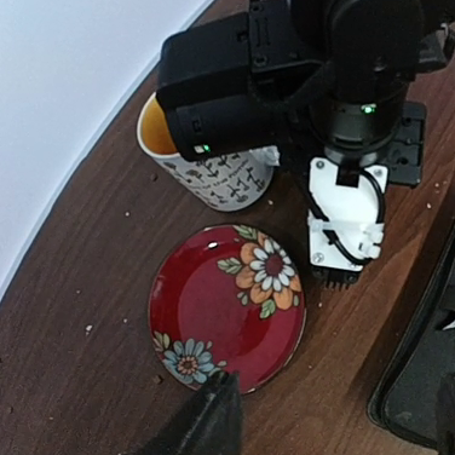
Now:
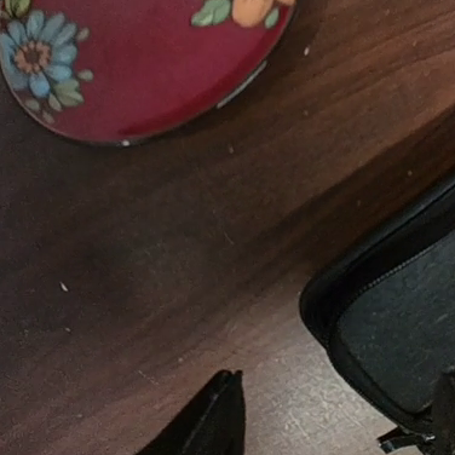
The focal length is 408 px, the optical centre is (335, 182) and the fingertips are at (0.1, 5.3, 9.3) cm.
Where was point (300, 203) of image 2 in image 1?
[353, 375]
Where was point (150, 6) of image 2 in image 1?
[236, 318]
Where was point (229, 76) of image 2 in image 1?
[291, 336]
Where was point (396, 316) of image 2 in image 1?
[414, 397]
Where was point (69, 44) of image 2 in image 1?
[204, 352]
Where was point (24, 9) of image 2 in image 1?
[168, 343]
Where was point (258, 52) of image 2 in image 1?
[298, 320]
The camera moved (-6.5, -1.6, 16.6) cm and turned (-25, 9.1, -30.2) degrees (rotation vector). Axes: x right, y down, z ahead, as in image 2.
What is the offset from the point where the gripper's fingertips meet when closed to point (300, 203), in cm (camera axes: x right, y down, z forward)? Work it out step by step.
In image 1: (353, 375)
Lens distortion: too large to triangulate
Estimated depth ≈ 17.3 cm
Right of the camera = (x − centre x) × depth ÷ focal length = (300 − 335) × 17.3 ÷ 408 = -1.5 cm
Down from the camera = (y − centre y) × depth ÷ focal length = (203 − 182) × 17.3 ÷ 408 = 0.9 cm
From the fingertips = (right, down, depth) − fingertips = (-1.5, 0.9, 17.3) − (0.1, 5.3, 9.3) = (-1.6, -4.4, 8.0) cm
Between the fingers? no
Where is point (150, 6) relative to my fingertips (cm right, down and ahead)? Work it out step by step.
In image 1: (236, 318)
Lens distortion: too large to triangulate
Estimated depth ≈ 16.4 cm
Right of the camera ≈ -8.6 cm
Down from the camera ≈ -8.2 cm
From the fingertips = (right, down, depth) − fingertips = (-8.6, -8.2, 16.4) − (0.1, 5.3, 9.3) = (-8.7, -13.5, 7.1) cm
Between the fingers? no
